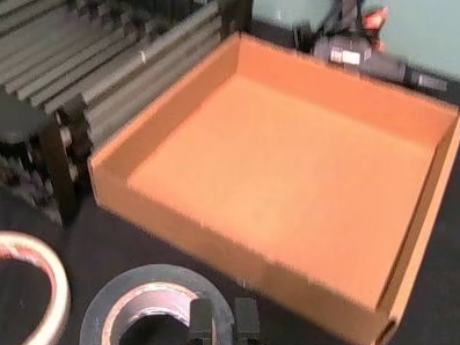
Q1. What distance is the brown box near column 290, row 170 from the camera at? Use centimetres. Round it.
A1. about 35 cm

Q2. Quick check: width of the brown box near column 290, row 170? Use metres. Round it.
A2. about 0.20 m

